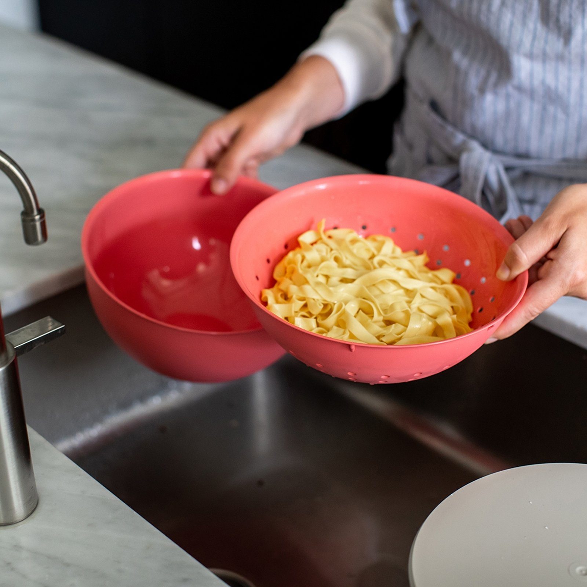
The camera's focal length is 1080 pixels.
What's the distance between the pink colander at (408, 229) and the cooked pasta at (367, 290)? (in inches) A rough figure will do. roughly 4 in
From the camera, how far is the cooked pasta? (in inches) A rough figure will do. roughly 33 in
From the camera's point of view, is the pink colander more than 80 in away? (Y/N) N
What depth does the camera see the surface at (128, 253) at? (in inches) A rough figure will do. roughly 40 in
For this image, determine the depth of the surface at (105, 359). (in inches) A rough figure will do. roughly 40 in
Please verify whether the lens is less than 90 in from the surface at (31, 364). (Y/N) Y
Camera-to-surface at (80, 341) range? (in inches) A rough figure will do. roughly 40 in
